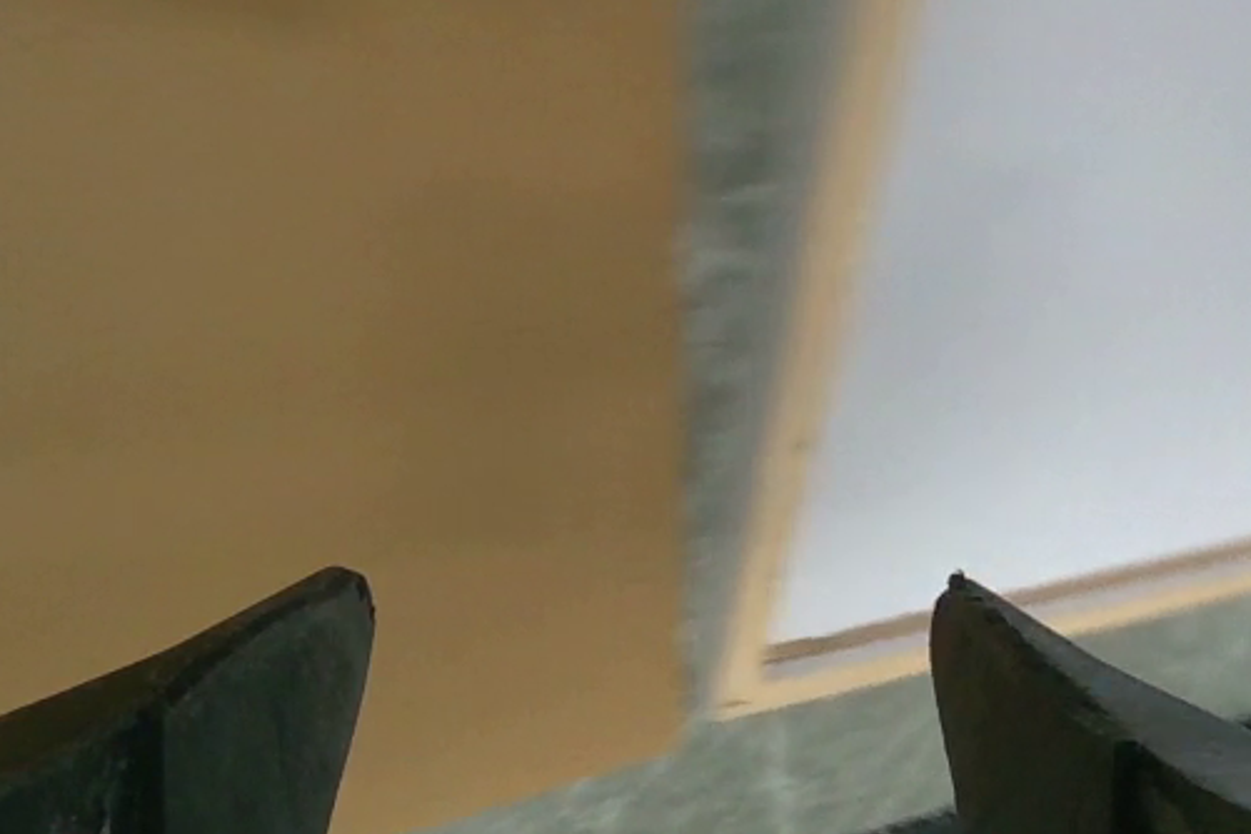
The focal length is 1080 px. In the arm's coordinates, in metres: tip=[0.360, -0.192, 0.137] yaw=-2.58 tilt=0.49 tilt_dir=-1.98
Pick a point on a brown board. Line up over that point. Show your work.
Brown board: pixel (158, 156)
Going straight down, the gripper lands at: (444, 244)
Offset right in the picture ≈ -0.053 m
Offset up in the picture ≈ 0.028 m
Picture right, in the arm's axes = (cos(yaw), sin(yaw)) = (cos(-2.58), sin(-2.58)) = (-0.846, -0.533)
Picture up, in the arm's axes = (-sin(yaw), cos(yaw)) = (0.533, -0.846)
Move = offset right * picture right + offset up * picture up = -0.053 * (-0.846, -0.533) + 0.028 * (0.533, -0.846) = (0.060, 0.005) m
New position = tip + move = (0.360, -0.192) + (0.060, 0.005) = (0.420, -0.187) m
Length of the move = sqrt(0.060^2 + 0.005^2) = 0.060 m
Lined up before the move (within 0.02 m)? 0.060 >= 0.02, so no
